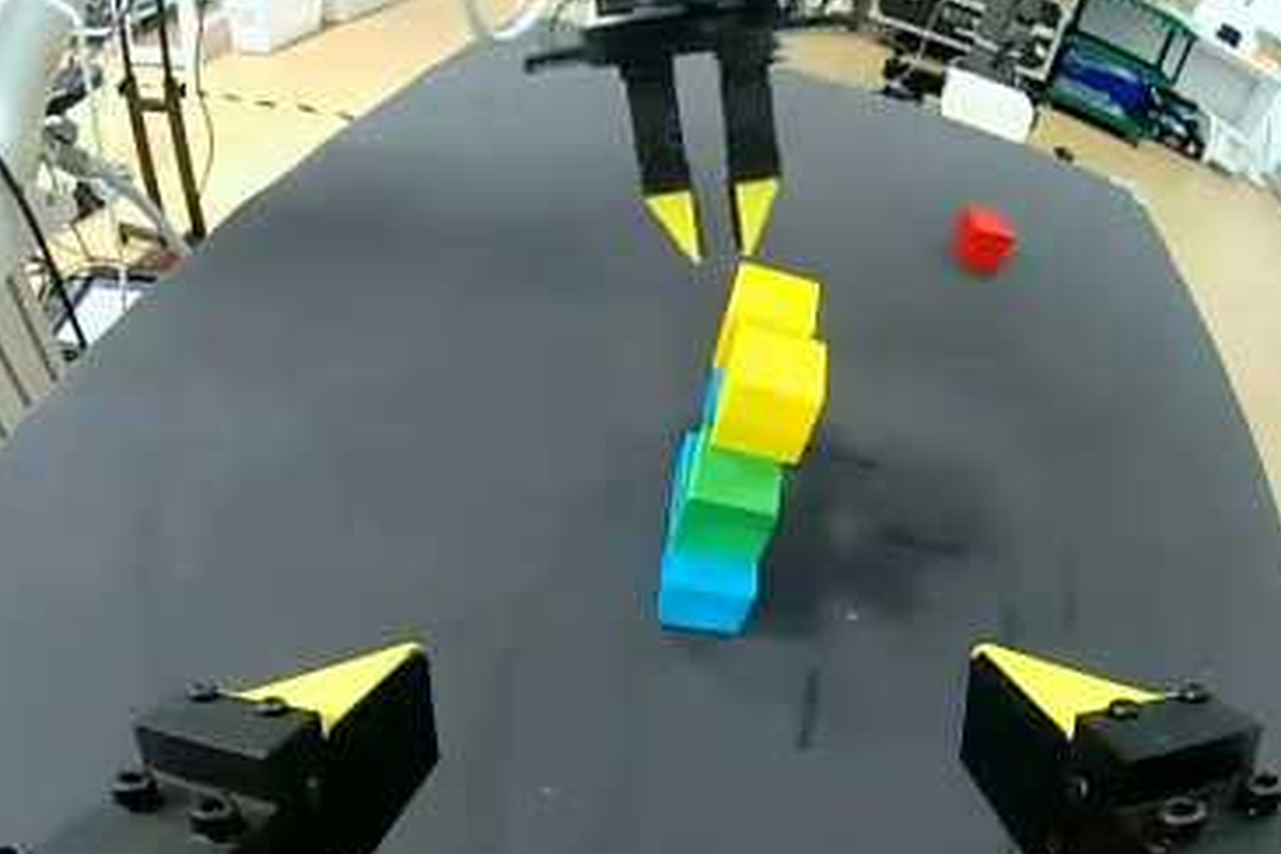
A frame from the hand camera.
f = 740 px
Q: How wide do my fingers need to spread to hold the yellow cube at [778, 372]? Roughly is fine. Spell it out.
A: thirty-one millimetres
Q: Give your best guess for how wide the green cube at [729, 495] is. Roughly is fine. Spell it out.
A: thirty-one millimetres
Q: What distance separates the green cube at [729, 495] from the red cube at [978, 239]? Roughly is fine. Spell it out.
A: three hundred seventeen millimetres
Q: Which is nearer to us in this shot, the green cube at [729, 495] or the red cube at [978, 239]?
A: the green cube
